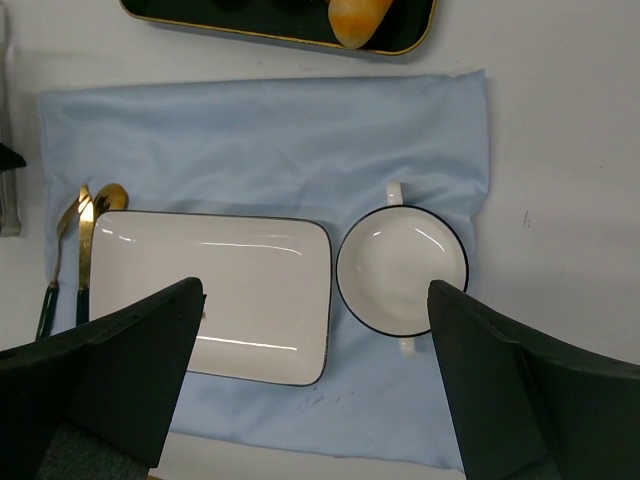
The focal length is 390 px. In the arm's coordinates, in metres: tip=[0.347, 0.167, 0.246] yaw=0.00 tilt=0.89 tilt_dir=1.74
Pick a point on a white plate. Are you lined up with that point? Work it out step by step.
White plate: pixel (215, 295)
Spot straight below the gripper: (373, 259)
Gap right in the picture ≈ -0.157 m
Gap up in the picture ≈ -0.038 m
Picture right, in the arm's axes = (cos(yaw), sin(yaw)) = (cos(0.00), sin(0.00)) = (1.000, 0.000)
Picture up, in the arm's axes = (-sin(yaw), cos(yaw)) = (0.000, 1.000)
Move = gap right · picture right + gap up · picture up = -0.157 · (1.000, 0.000) + (-0.038) · (0.000, 1.000) = (-0.157, -0.038) m
Target = tip + move = (0.347, 0.167) + (-0.157, -0.038) = (0.190, 0.129) m
Distance to move = √((-0.157)² + (-0.038)²) = 0.162 m
Lined up (within 0.02 m)? 0.162 ≥ 0.02, so no
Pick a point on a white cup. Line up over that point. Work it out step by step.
White cup: pixel (402, 268)
Spot straight below the gripper: (373, 259)
Gap right in the picture ≈ 0.025 m
Gap up in the picture ≈ -0.008 m
Picture right, in the arm's axes = (cos(yaw), sin(yaw)) = (cos(0.00), sin(0.00)) = (1.000, 0.000)
Picture up, in the arm's axes = (-sin(yaw), cos(yaw)) = (0.000, 1.000)
Move = gap right · picture right + gap up · picture up = 0.025 · (1.000, 0.000) + (-0.008) · (0.000, 1.000) = (0.025, -0.008) m
Target = tip + move = (0.347, 0.167) + (0.025, -0.008) = (0.372, 0.159) m
Distance to move = √(0.025² + (-0.008)²) = 0.026 m
Lined up to begin with (within 0.02 m)? 0.026 ≥ 0.02, so no
